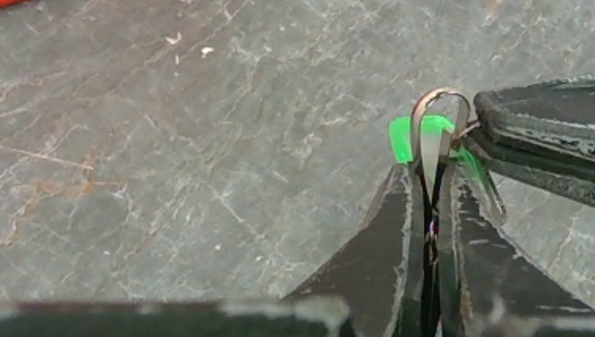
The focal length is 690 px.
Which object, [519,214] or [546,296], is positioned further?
[519,214]

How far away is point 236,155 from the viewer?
489 mm

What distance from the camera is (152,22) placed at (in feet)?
1.735

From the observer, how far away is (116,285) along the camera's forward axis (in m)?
0.431

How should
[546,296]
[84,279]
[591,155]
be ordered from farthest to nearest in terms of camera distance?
[84,279] > [591,155] > [546,296]

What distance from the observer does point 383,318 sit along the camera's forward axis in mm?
72

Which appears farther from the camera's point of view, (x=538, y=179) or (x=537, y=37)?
(x=537, y=37)

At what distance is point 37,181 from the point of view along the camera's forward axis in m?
0.453

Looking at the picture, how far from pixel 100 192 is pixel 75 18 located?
0.139 metres

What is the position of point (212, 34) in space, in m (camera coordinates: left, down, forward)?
(0.062, -0.103, 0.535)

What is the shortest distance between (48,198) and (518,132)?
0.376 meters

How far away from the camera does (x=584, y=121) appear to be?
118 millimetres

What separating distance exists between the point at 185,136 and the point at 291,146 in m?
0.072

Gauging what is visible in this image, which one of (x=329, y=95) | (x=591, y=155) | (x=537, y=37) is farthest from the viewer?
(x=537, y=37)

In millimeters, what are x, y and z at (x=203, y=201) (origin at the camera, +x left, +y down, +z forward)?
(58, 20, 467)

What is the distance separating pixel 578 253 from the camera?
1.655 ft

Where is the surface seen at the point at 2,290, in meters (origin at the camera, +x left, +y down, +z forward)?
(0.155, 0.064, 0.419)

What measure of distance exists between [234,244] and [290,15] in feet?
0.672

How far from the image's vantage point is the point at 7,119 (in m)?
0.468

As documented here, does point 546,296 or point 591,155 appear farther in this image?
point 591,155

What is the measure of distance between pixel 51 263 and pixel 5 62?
0.477ft

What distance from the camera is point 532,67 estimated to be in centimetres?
59.5

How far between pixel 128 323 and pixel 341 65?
519 millimetres
